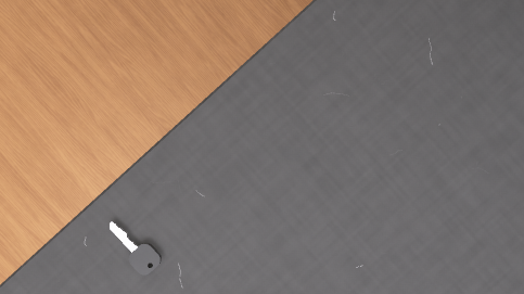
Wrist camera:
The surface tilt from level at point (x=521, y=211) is 0°.
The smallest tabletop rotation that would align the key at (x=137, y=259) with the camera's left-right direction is 47°.
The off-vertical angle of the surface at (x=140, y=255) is 90°.
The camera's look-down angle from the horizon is 85°.
